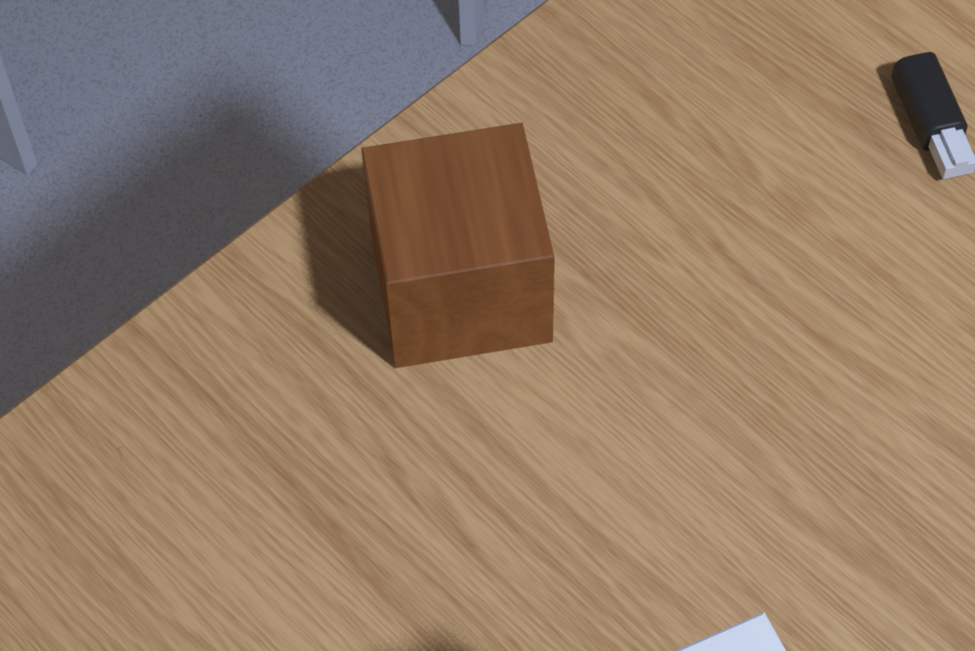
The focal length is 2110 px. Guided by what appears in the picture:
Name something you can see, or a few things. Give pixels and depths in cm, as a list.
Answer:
- plug [934, 113]: 74.9 cm

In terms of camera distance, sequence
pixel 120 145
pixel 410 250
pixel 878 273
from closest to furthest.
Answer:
pixel 410 250 < pixel 878 273 < pixel 120 145

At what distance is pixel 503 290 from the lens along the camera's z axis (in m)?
0.685

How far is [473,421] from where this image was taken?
705mm

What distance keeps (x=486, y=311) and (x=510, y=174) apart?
0.046 meters

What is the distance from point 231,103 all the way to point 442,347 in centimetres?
123.9

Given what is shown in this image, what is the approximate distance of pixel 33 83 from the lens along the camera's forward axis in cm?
192.6

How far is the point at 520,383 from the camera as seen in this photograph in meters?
0.712

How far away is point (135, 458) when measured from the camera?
0.700m

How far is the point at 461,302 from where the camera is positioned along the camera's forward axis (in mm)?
687

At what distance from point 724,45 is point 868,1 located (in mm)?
59

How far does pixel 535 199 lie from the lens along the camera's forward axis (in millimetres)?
685

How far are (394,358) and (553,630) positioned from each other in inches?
4.30

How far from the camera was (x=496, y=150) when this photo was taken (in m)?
0.695

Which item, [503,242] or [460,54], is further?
[460,54]

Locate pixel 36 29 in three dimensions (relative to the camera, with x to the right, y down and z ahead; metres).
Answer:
(-0.419, -0.275, 1.959)

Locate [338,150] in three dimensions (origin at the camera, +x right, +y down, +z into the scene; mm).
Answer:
(-133, -156, 1882)

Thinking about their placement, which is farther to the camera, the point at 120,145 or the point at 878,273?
the point at 120,145
